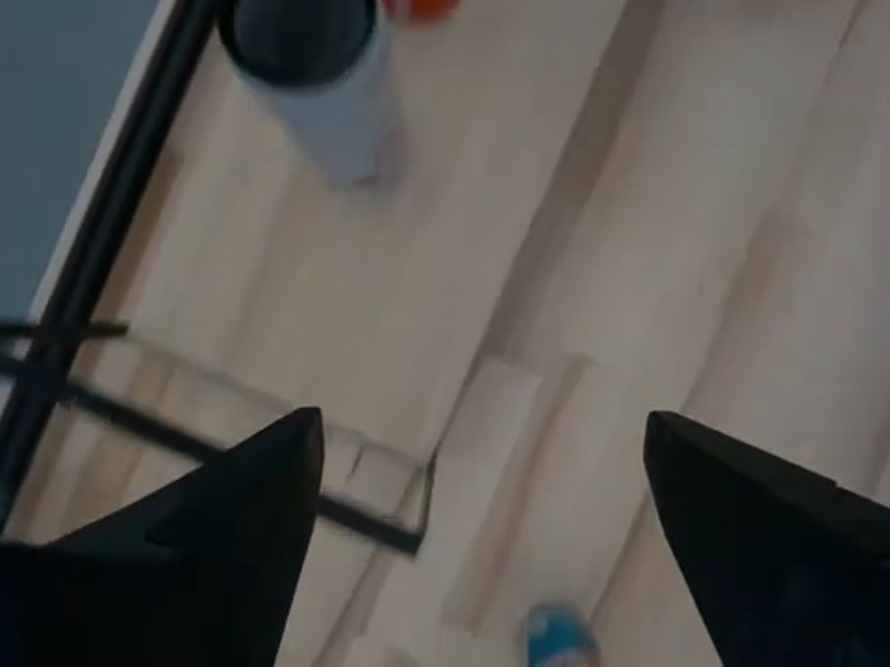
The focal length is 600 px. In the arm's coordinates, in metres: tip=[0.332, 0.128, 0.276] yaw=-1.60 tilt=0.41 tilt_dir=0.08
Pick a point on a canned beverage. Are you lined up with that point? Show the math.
Canned beverage: pixel (306, 47)
Where the gripper would land: (484, 395)
Offset right in the image ≈ -0.062 m
Offset up in the image ≈ 0.123 m
Image right, in the arm's axes = (cos(yaw), sin(yaw)) = (cos(-1.60), sin(-1.60)) = (-0.029, -1.000)
Image up, in the arm's axes = (-sin(yaw), cos(yaw)) = (1.000, -0.029)
Move = offset right · image right + offset up · image up = -0.062 · (-0.029, -1.000) + 0.123 · (1.000, -0.029) = (0.125, 0.058) m
Target = tip + move = (0.332, 0.128) + (0.125, 0.058) = (0.457, 0.186) m
Length of the move = √(0.125² + 0.058²) = 0.138 m
Lined up (within 0.02 m)? 0.138 ≥ 0.02, so no
